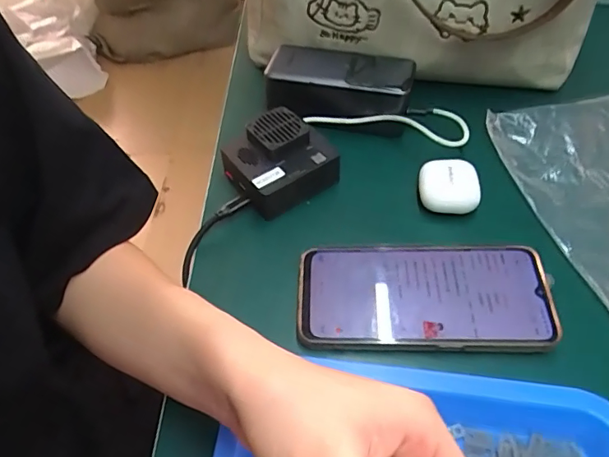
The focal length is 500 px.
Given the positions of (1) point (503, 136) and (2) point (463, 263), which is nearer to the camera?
(2) point (463, 263)

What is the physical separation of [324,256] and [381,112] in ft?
0.508

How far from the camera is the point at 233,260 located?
1.310 feet

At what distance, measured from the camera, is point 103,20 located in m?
1.937

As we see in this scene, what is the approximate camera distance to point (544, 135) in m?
0.446

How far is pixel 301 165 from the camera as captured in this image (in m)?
0.396

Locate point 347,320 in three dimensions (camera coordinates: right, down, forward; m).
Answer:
(0.029, 0.063, 0.340)

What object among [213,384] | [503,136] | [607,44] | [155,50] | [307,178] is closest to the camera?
[213,384]

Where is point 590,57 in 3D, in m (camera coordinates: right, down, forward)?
(0.368, -0.221, 0.662)

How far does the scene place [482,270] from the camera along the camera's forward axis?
0.350 metres

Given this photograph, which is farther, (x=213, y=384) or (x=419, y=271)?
(x=419, y=271)

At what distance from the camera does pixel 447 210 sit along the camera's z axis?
40.0 cm

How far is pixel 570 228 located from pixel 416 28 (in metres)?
0.212

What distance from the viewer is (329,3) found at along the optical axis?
0.450 meters

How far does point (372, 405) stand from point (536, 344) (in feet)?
0.551

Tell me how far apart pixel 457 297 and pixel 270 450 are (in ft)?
0.638

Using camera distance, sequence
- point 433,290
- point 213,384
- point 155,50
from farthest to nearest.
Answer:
point 155,50, point 433,290, point 213,384

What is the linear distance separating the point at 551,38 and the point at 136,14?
1808 mm

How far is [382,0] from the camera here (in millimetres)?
445

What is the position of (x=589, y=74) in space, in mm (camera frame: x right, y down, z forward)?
(372, -202, 672)

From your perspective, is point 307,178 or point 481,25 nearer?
point 307,178

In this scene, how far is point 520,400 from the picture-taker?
0.284 m

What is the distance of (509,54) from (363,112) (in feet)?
0.450
